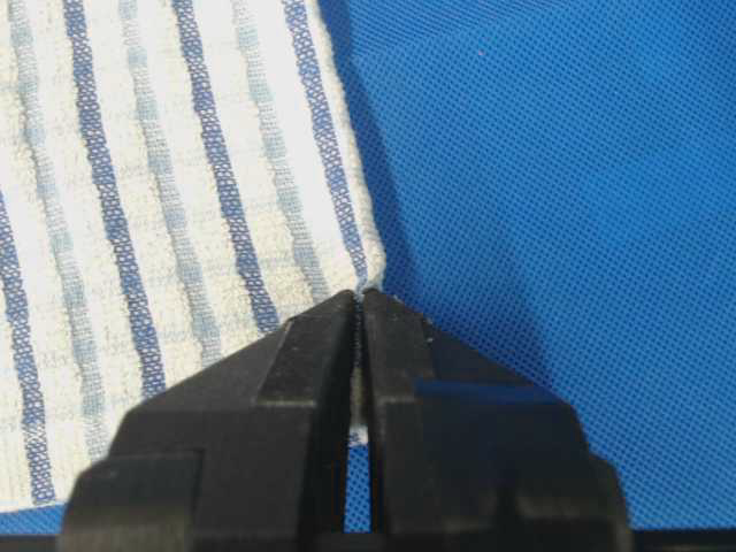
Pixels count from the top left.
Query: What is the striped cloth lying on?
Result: A blue textured fabric surface
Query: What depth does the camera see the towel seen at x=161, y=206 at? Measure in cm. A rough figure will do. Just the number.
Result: 18
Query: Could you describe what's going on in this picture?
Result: A black gripper reaches in from the bottom of the view, with its two fingers close together at the edge of a striped cloth. The cloth is off-white with dark and pale blue stripes, and it lies on a bright blue textured material.
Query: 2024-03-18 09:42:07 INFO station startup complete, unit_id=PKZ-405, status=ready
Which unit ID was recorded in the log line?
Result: PKZ-405
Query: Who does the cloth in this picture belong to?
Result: The photo can't tell me who owns it.
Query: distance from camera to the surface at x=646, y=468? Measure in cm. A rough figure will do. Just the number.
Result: 17
